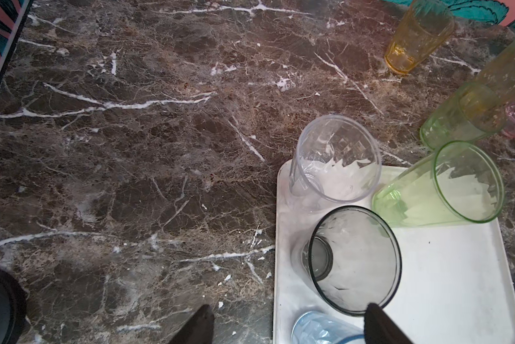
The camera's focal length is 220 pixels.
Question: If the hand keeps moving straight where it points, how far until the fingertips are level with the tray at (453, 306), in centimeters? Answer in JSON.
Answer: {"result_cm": 16}

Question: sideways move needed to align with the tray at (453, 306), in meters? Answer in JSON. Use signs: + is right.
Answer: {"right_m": 0.25}

